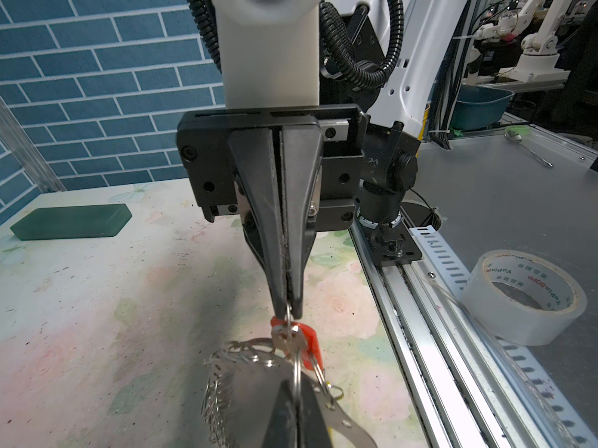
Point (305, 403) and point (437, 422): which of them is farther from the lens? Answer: Point (437, 422)
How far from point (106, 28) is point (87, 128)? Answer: 0.214 metres
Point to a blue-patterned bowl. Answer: I don't see a blue-patterned bowl.
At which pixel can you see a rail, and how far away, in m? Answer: (410, 310), 0.308 metres
